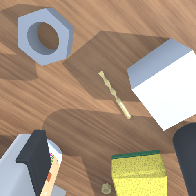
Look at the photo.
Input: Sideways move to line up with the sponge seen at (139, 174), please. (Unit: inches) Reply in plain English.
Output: Best guess: 0.9 inches to the right.
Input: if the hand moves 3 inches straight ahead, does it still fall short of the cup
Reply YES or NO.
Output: NO
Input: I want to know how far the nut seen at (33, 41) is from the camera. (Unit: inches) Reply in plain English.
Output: It's roughly 5.6 inches from the lens.
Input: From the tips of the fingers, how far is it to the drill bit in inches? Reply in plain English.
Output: Looks like 3.7 inches.
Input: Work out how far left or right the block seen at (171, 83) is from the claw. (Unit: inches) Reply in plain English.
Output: Something like 1.3 inches to the right.
